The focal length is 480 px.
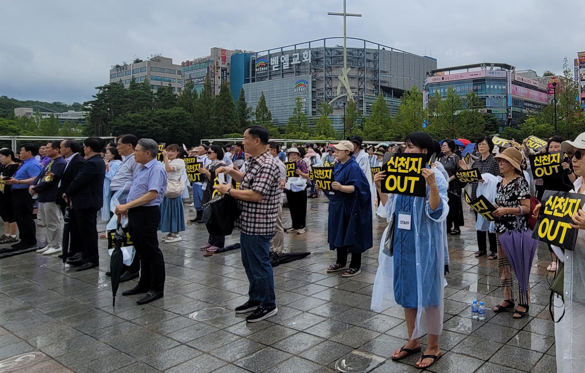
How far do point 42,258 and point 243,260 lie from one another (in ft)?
16.7

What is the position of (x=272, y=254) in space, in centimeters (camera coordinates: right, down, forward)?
(-28, 107, 781)

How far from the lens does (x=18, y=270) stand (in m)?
8.05

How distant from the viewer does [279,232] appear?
8.11 meters

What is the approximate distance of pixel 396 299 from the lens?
4013mm

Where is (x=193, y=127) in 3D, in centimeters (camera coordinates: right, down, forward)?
(-1314, -813, 6598)

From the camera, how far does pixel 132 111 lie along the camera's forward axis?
69729 mm

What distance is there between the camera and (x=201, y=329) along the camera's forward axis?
5.15 metres

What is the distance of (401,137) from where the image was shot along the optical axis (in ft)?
159

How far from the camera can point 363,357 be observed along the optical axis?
14.0 ft

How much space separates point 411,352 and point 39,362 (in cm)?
325

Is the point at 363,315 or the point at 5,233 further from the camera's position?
the point at 5,233

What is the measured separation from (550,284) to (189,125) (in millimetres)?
61054

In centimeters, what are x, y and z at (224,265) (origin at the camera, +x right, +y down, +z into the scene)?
(-104, 123, 780)

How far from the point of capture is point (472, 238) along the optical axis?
30.5 feet

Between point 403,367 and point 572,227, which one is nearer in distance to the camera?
point 572,227

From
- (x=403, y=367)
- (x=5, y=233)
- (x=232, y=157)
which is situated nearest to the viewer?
(x=403, y=367)

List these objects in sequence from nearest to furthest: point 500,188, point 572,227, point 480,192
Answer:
point 572,227 < point 500,188 < point 480,192

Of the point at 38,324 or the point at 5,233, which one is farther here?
the point at 5,233

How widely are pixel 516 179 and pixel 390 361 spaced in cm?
229

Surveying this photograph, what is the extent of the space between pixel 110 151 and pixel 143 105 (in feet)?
213

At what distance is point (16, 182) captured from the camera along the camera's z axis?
9.11 m

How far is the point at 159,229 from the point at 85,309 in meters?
3.46
